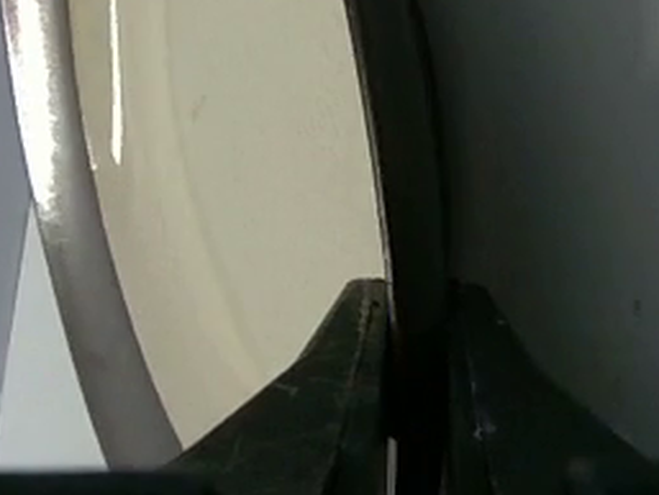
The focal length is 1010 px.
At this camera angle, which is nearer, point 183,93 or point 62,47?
point 183,93

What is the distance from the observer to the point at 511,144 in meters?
0.15

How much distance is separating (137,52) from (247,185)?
0.06m

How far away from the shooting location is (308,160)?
7.22 inches

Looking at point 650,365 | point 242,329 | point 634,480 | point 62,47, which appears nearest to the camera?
point 634,480

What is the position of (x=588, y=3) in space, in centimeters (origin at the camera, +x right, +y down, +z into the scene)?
(3.4, -3.2, 12.7)

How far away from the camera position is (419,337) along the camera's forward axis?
11.9 centimetres

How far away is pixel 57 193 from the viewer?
0.28 meters

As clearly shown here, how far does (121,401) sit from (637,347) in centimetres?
17.1

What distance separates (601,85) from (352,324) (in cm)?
4.4

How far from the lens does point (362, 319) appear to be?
124 millimetres

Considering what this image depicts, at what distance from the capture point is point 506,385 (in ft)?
0.33

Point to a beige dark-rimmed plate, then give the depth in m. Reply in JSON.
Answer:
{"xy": [211, 91], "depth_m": 0.219}

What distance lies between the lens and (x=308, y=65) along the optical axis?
0.578 ft

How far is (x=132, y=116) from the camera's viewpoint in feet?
0.83

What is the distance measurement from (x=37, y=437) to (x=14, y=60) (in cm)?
30.0

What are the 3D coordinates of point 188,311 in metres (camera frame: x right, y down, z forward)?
(-0.033, 0.015, 0.245)

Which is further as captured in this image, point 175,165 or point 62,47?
point 62,47
